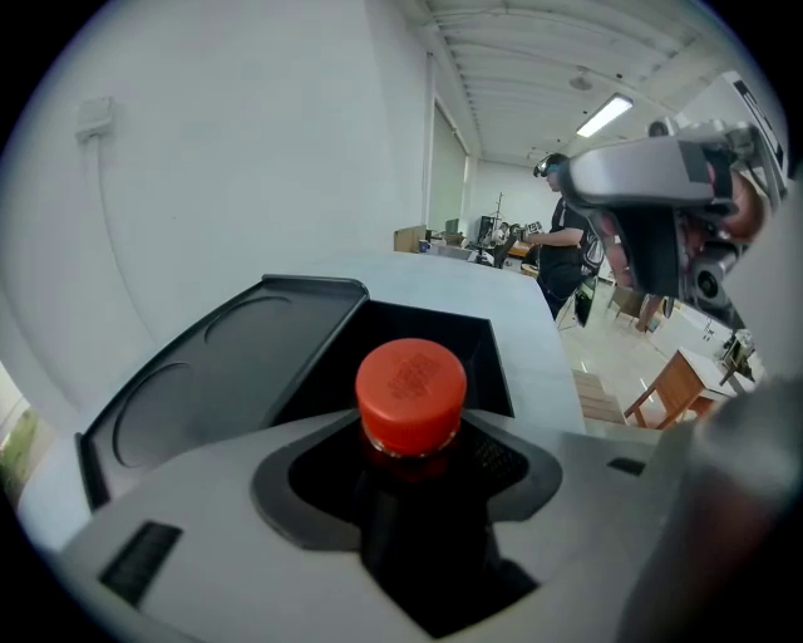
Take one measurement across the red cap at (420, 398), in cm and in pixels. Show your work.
True size: about 4.4 cm
Endpoints: (356, 398), (466, 398)
Apparent size = 466 - 356 = 110 px
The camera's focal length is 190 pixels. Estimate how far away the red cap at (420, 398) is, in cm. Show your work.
Distance from the camera = focal length * true size / apparent size = 190 * 4.4 / 110 = 7.6 cm
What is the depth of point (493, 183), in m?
3.826
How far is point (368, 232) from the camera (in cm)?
102.5
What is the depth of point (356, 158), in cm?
74.6
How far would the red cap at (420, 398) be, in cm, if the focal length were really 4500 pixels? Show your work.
Distance from the camera = focal length * true size / apparent size = 4500 * 4.4 / 110 = 180.0 cm
